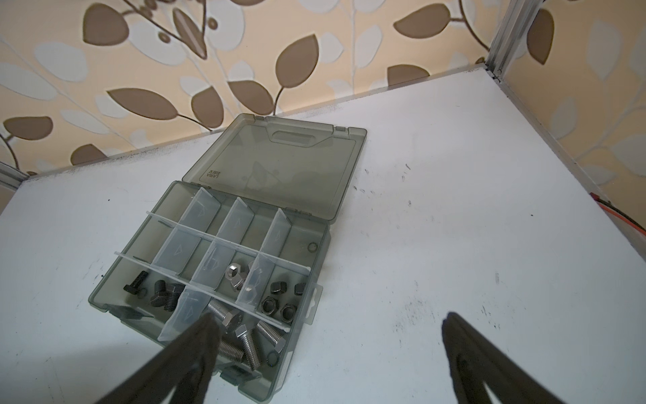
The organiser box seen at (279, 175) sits 42.2 cm from the camera.
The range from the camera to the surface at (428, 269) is 30.9 cm.
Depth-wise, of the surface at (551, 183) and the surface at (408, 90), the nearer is the surface at (551, 183).
